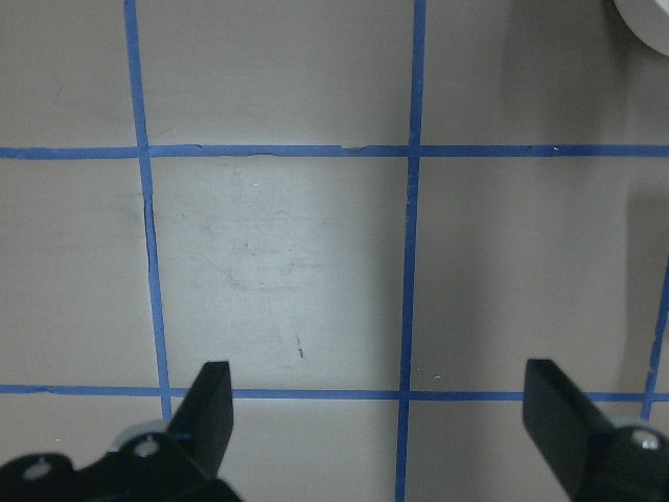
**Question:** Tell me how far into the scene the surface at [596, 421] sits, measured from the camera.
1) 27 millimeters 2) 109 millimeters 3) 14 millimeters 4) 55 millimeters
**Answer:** 2)

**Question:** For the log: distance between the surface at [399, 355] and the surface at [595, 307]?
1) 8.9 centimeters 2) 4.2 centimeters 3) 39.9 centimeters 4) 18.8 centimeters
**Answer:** 4)

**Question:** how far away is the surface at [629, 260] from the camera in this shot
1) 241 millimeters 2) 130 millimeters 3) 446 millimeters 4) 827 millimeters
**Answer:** 3)

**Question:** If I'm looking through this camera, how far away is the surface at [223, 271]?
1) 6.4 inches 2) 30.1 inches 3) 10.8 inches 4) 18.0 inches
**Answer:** 4)

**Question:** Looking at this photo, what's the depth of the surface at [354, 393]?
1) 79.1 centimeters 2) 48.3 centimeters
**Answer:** 2)

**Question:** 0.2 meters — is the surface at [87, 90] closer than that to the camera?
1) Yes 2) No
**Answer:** 2)

